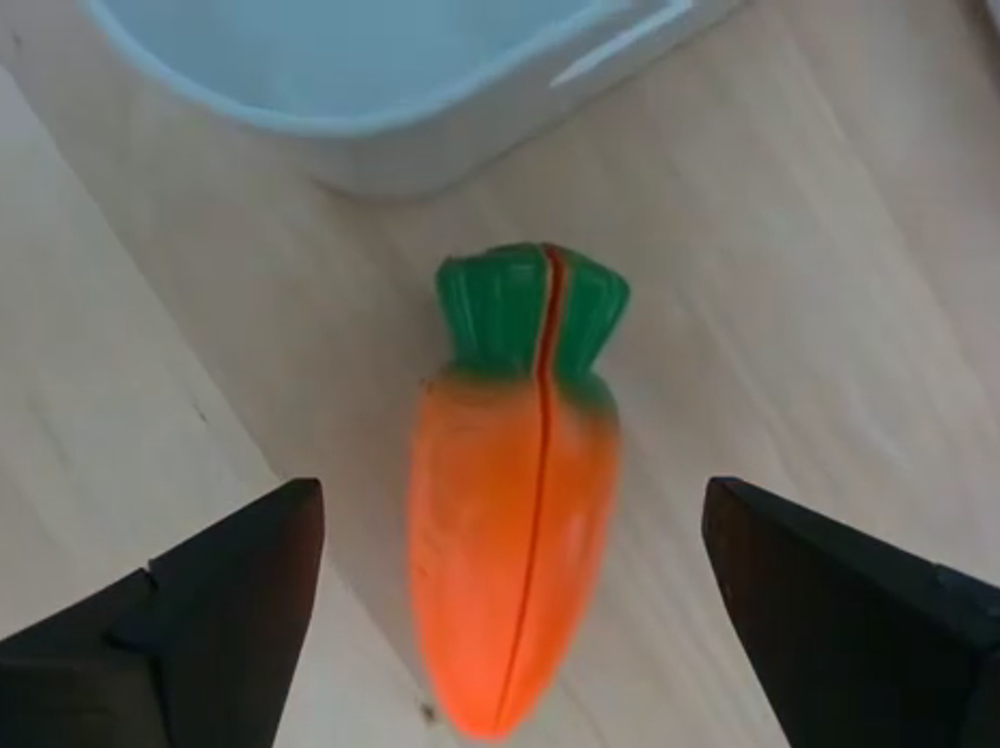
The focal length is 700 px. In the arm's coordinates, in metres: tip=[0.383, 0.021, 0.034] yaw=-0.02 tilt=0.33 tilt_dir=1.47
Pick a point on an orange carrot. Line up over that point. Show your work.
Orange carrot: pixel (515, 536)
Going straight down, the gripper lands at: (519, 511)
Gap right in the picture ≈ 0.000 m
Gap up in the picture ≈ -0.004 m
Picture right, in the arm's axes = (cos(yaw), sin(yaw)) = (cos(-0.02), sin(-0.02)) = (1.000, -0.020)
Picture up, in the arm's axes = (-sin(yaw), cos(yaw)) = (0.020, 1.000)
Move = gap right × picture right + gap up × picture up = 0.000 × (1.000, -0.020) + (-0.004) × (0.020, 1.000) = (0.000, -0.004) m
New position = tip + move = (0.383, 0.021) + (0.000, -0.004) = (0.383, 0.017) m
Length of the move = √(0.000² + (-0.004)²) = 0.004 m
Lined up already (within 0.02 m)? 0.004 < 0.02, so yes
